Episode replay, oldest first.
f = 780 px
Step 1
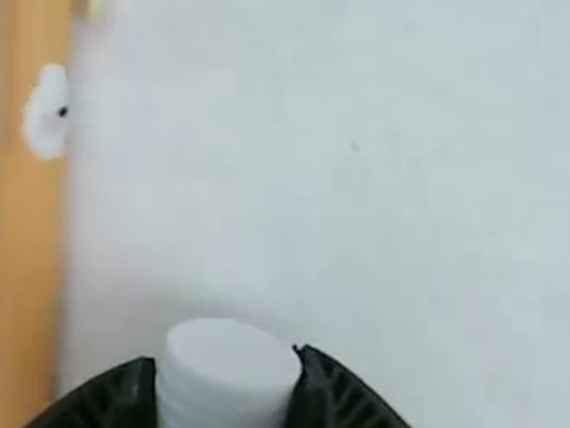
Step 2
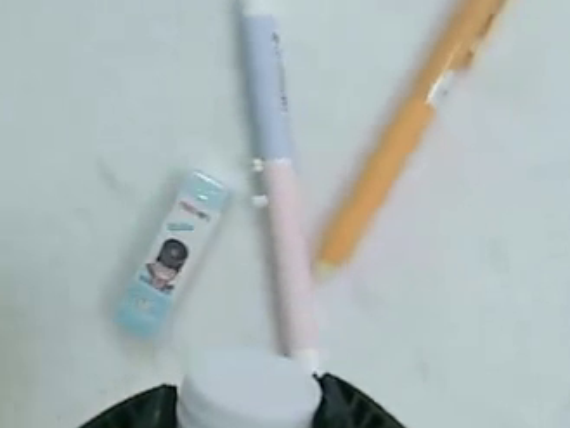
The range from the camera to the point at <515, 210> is 26.7 cm.
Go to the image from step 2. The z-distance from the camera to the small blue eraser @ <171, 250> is 26.7 cm.
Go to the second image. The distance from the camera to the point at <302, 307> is 26.3 cm.
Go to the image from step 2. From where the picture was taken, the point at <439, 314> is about 26.7 cm away.
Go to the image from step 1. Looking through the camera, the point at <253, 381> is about 11.6 cm away.
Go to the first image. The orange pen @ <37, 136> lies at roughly 11.2 cm from the camera.
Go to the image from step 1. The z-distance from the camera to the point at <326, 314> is 12.8 cm.
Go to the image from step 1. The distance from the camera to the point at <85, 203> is 12.0 cm.
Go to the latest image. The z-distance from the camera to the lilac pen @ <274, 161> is 26.1 cm.
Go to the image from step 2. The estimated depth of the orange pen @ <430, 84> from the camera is 26.1 cm.
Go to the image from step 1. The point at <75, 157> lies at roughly 11.7 cm from the camera.
